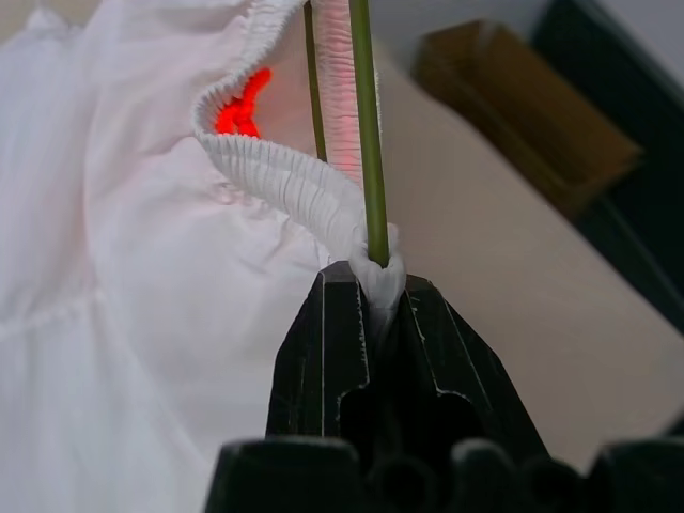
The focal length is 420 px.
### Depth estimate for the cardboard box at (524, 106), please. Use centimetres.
approximately 90.5 cm

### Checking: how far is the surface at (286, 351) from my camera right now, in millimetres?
approximately 66 mm

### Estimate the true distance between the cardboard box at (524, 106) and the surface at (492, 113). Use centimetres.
approximately 8.9 cm

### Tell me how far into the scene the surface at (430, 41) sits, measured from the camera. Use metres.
approximately 0.931 m

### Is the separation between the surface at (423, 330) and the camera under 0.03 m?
no

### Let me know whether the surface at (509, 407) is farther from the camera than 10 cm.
no

